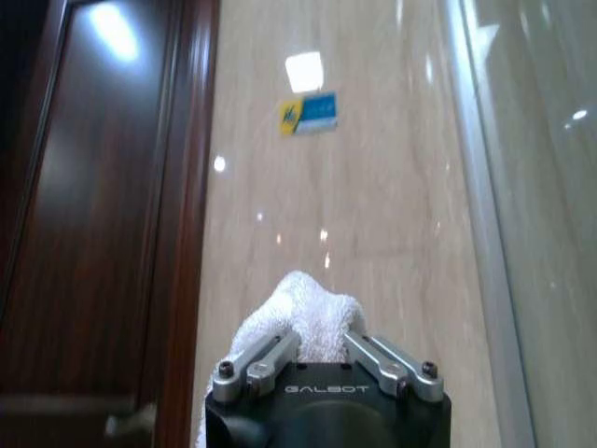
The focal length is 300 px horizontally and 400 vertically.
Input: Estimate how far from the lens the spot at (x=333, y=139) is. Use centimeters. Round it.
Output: Maybe 63 cm.
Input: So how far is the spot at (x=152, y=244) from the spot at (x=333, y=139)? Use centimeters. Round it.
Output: Roughly 50 cm in a straight line.
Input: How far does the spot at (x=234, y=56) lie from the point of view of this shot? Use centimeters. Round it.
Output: Close to 75 cm.
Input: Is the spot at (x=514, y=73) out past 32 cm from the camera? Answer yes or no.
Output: yes
